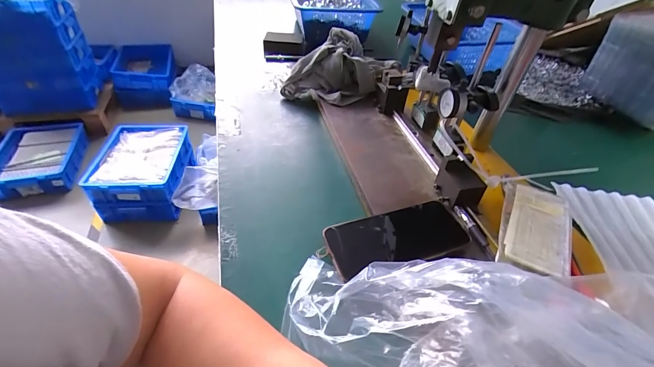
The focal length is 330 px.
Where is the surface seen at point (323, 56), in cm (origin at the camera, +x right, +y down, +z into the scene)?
(-0.7, -24.2, 63.7)

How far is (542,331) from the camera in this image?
0.299m

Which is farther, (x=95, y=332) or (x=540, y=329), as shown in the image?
(x=540, y=329)

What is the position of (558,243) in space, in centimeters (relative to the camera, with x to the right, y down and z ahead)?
(25.3, 6.5, 36.5)

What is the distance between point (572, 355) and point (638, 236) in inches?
10.42

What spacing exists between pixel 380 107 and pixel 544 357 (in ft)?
1.439

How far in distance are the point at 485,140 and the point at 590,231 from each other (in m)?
0.186

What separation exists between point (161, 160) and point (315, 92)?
102.7 centimetres

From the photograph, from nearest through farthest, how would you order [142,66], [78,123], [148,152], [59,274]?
[59,274] → [148,152] → [78,123] → [142,66]

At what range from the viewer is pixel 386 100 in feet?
1.929

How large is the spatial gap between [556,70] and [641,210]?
0.417 m

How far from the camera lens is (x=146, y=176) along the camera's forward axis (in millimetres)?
1351

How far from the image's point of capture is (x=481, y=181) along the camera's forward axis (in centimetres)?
43.0

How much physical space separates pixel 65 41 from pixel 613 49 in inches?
92.14

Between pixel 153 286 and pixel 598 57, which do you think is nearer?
pixel 153 286

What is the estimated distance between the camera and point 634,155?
67.2 cm

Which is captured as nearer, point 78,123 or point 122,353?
point 122,353

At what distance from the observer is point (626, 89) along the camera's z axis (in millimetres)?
635

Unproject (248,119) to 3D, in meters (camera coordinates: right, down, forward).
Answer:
(-0.144, -0.117, 0.615)

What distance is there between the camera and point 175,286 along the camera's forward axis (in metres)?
0.285

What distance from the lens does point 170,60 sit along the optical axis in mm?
2563

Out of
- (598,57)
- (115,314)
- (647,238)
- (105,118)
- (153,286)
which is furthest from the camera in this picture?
(105,118)

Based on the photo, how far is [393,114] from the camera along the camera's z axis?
583 millimetres
